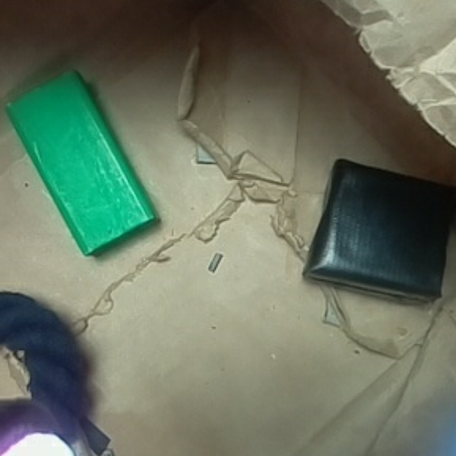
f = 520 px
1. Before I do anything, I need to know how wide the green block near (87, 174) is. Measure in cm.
3.0 cm
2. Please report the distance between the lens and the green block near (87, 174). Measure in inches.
7.7 in
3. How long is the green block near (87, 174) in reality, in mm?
65 mm
